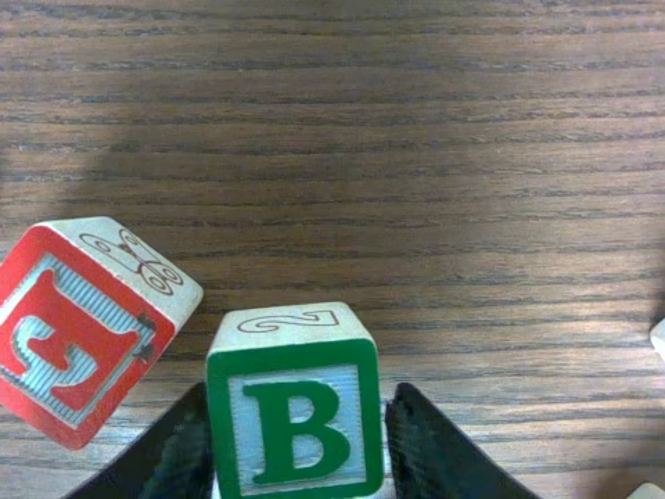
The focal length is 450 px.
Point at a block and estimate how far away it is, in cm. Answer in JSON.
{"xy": [78, 312], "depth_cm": 7.4}
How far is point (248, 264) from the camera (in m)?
0.10
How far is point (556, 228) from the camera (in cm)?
10.8
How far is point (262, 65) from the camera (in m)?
0.10
